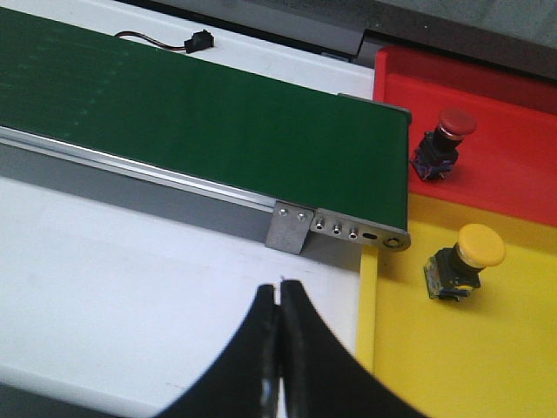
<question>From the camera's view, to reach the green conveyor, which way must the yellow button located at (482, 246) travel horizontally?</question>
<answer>left</answer>
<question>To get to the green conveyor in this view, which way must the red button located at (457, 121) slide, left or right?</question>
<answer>left</answer>
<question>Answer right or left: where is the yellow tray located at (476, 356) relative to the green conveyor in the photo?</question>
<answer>right</answer>
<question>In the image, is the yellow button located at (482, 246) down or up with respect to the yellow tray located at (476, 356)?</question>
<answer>up</answer>
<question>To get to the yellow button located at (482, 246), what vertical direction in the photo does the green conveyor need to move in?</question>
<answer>down</answer>
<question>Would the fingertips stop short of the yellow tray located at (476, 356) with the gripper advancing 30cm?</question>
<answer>nope</answer>
